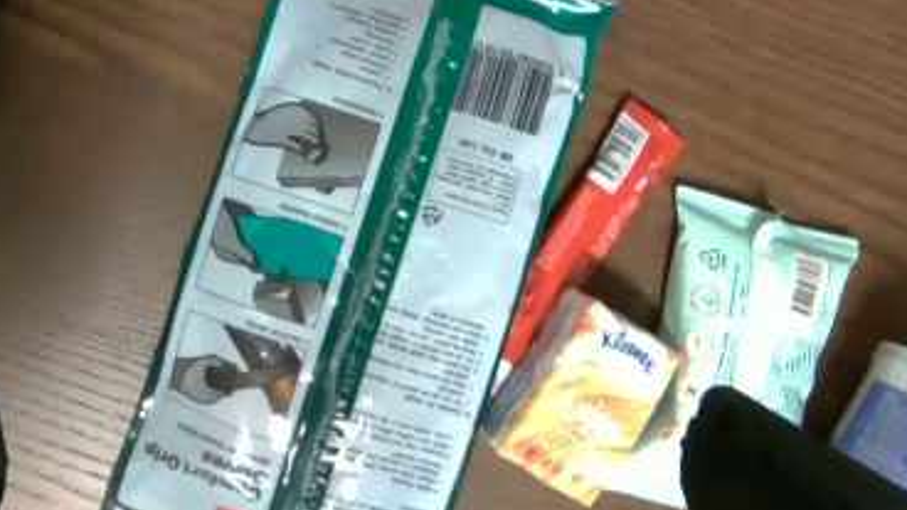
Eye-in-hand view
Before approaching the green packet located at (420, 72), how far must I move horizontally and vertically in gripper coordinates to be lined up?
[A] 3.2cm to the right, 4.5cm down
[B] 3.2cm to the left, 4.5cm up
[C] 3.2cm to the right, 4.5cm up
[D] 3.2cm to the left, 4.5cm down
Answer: [A]
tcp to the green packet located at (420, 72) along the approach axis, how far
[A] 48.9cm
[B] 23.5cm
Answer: [B]
